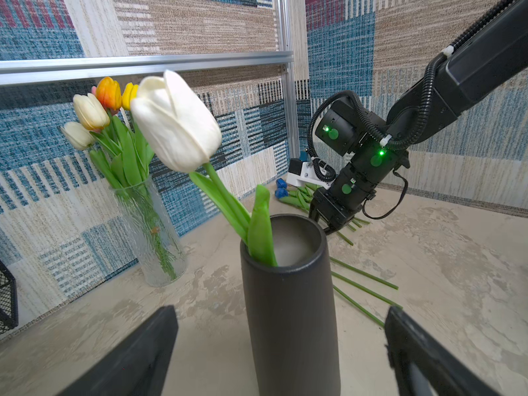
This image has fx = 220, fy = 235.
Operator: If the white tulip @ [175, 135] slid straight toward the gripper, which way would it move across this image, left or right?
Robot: right
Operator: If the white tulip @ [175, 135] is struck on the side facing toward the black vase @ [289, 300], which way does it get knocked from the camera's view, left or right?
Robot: left
